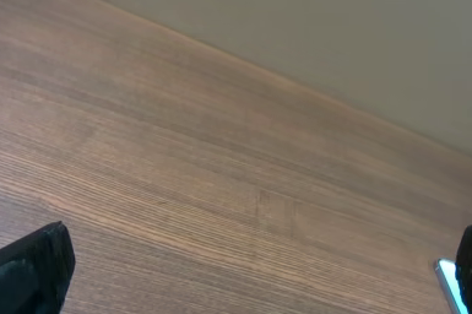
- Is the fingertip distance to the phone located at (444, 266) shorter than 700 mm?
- Yep
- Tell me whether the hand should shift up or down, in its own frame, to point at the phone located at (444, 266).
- Down
